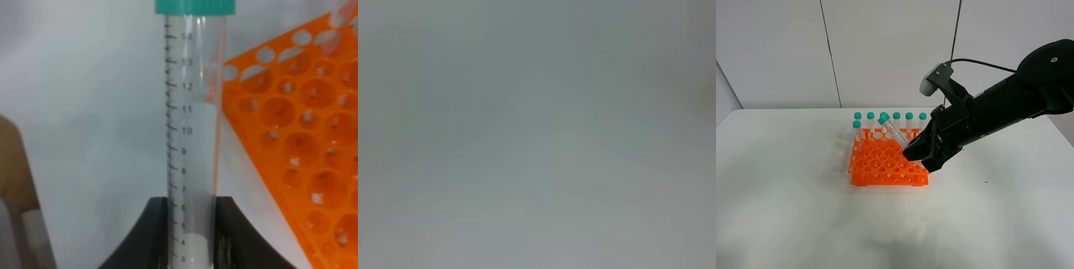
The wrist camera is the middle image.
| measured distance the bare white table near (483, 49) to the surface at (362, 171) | 11.4 centimeters |
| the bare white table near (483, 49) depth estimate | 38.6 centimeters |
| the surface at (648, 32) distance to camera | 39.2 centimeters |
